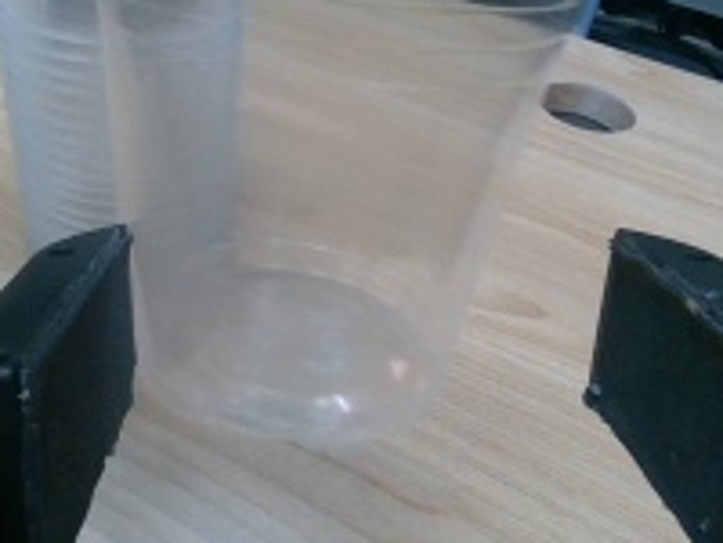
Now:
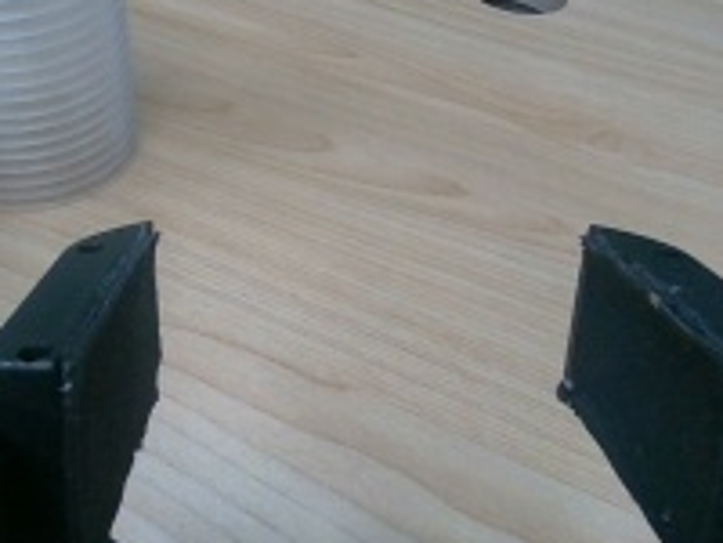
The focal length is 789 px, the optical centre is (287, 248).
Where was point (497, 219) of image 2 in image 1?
[576, 343]
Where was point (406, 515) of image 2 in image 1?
out of view
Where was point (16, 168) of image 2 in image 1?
hidden
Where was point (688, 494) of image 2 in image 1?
on the gripper
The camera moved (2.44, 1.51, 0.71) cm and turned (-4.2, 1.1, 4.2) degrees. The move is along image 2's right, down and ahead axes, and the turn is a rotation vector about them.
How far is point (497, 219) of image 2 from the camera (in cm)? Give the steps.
Same point in image 1: (576, 343)
Lens distortion: small
Corrected for the turn = (576, 343) rotated by (4.2, -1.1, -4.2) degrees = (562, 264)
Parallax in x = 562 − 497 = 65 px
Pixels from centre = 562 − 287 = 275 px
Depth = (focal length × move right − pixels from centre × move ahead) / parallax = (789 × 2.44 − 275 × 0.71) / 65 = (1925.16 − 195.25) / 65 = 1729.91 / 65 = 26.6 cm
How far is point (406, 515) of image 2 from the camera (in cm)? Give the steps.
Same point in image 1: out of view, so can't triangulate
Depth by eye ≈ 18.0 cm
